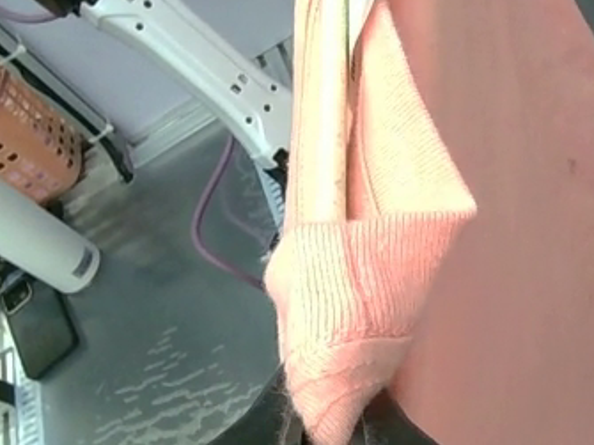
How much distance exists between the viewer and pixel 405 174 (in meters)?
0.13

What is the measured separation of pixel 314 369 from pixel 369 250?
21 millimetres

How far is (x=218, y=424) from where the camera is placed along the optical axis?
0.67 m

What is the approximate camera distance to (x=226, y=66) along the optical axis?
0.57 m

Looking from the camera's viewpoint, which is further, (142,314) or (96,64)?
(96,64)

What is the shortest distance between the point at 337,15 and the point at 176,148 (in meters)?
0.78

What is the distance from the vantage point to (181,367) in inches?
28.67

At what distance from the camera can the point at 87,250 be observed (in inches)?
33.63

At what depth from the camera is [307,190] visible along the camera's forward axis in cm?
13.7

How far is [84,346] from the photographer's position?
81.1cm

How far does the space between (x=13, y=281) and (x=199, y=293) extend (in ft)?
0.96

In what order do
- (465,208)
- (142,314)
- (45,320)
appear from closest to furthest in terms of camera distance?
(465,208) → (142,314) → (45,320)

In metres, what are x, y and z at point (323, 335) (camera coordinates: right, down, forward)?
(0.004, 0.018, 0.109)

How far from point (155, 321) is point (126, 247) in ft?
0.41

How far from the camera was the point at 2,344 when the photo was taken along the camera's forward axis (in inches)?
34.19

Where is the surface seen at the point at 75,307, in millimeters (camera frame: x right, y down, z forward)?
(-267, 104, 851)

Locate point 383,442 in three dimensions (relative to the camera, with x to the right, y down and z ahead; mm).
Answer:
(12, 30, 93)

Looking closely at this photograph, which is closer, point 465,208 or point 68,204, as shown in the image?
point 465,208

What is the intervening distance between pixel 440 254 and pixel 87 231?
84.5 cm

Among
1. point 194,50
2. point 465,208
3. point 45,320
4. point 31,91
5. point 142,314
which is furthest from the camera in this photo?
point 31,91

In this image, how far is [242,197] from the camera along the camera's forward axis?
814 mm

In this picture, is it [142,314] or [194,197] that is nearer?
[142,314]

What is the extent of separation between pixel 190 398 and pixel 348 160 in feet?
1.99
